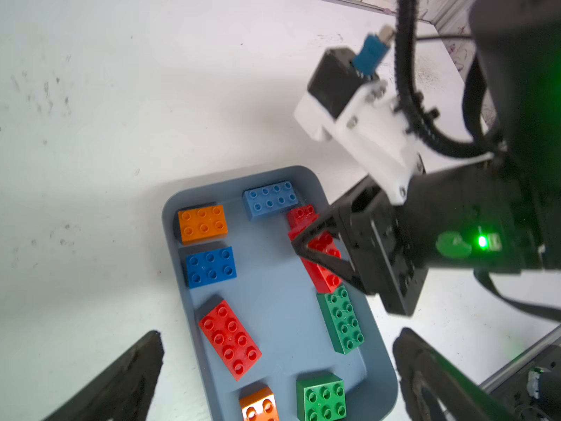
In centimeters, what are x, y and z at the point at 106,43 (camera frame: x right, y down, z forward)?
(-23.1, -20.8, 31.1)

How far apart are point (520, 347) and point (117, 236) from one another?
1.986 feet

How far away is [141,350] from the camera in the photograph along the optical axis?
0.269ft

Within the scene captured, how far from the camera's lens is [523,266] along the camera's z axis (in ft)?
0.342

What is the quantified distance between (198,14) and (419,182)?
0.430 meters

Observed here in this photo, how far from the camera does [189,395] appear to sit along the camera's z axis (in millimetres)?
228

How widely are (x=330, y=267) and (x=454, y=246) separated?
0.079 meters

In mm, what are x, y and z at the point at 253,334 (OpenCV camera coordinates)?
(-29, 128, 261)

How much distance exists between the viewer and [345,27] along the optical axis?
19.81 inches

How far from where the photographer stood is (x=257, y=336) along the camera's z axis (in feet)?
0.859

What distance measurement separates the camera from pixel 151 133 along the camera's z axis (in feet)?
0.962

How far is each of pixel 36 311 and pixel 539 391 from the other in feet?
2.046

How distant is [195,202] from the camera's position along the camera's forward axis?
270mm

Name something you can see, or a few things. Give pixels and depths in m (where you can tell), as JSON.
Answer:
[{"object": "white tabletop", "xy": [75, 164], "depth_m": 0.255}, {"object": "short red brick", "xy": [327, 277]}, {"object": "blue-grey plastic tray", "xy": [276, 284], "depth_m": 0.286}]

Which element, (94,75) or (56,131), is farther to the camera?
(94,75)

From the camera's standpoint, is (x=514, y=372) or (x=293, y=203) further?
(x=514, y=372)

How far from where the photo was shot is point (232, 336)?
236 millimetres

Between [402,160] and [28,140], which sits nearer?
[402,160]
